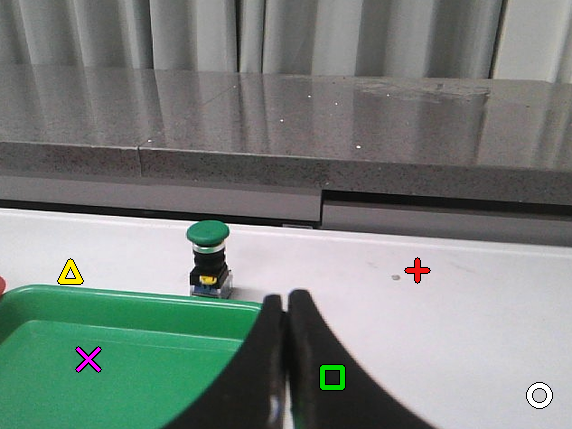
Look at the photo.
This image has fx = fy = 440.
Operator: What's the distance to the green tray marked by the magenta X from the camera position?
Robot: about 35.8 centimeters
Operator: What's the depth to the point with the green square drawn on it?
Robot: about 7.5 centimeters
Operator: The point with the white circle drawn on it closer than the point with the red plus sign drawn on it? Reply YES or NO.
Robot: YES
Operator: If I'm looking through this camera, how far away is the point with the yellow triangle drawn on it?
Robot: about 47.4 centimeters
